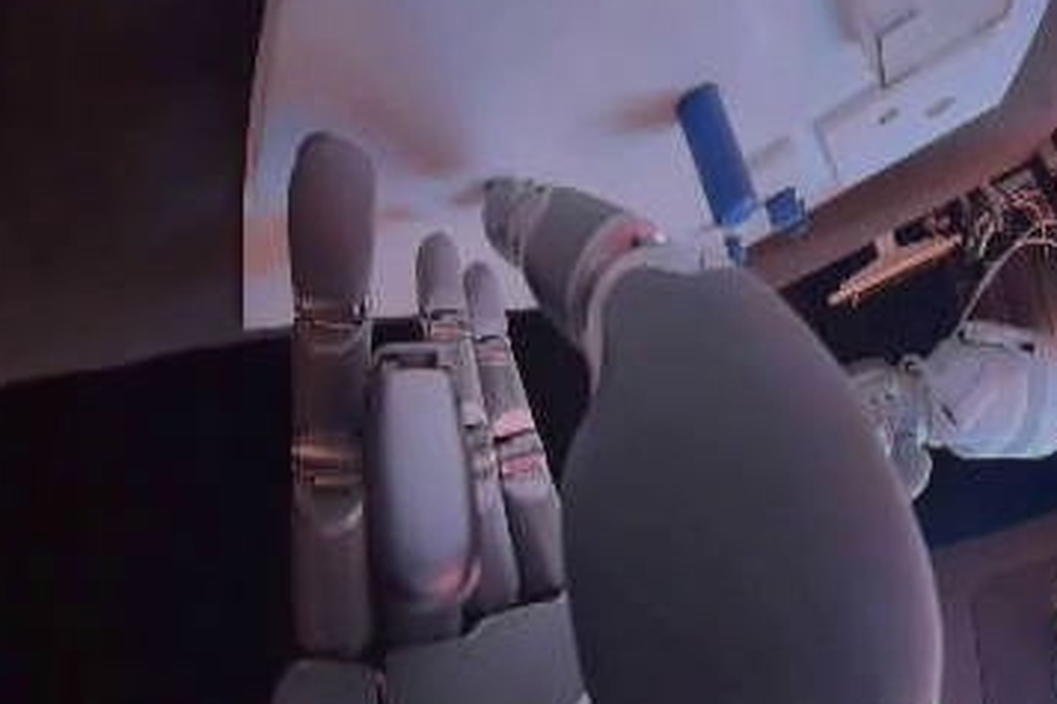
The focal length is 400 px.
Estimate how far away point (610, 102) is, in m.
0.121
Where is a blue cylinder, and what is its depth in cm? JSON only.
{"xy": [705, 126], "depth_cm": 11.9}
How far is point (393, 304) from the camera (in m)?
0.200
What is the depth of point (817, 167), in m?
0.228
